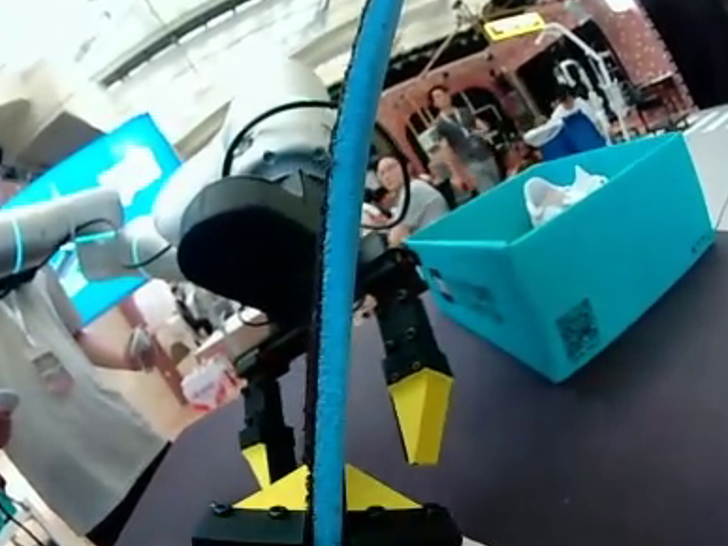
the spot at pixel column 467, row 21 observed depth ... 583 centimetres.
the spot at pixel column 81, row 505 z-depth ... 60 centimetres.
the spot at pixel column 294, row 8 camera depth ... 520 centimetres.
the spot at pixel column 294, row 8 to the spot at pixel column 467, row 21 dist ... 294 centimetres.
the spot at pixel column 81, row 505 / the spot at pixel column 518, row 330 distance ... 93 centimetres.
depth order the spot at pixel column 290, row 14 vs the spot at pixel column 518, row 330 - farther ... The spot at pixel column 290, row 14.
